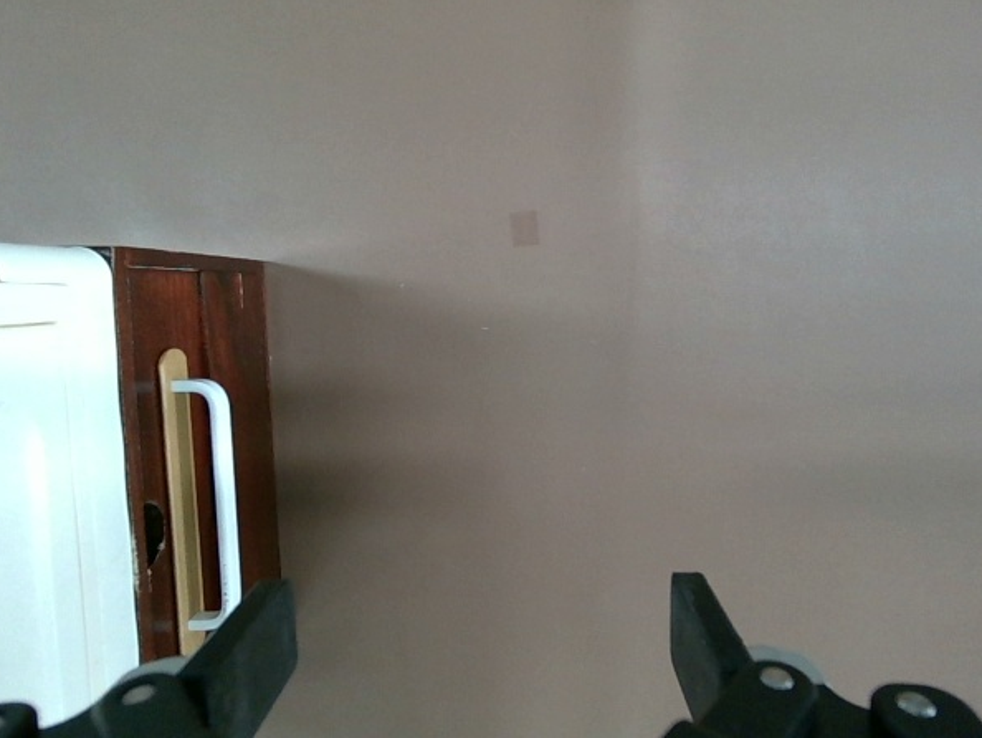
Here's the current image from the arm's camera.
For the fingers to line up with the pale strip @ x=179, y=500, the hand should shift 21.2 centimeters to the left.
Along the tool axis, the pale strip @ x=179, y=500 sits beyond the tool tip by 24.2 centimeters.
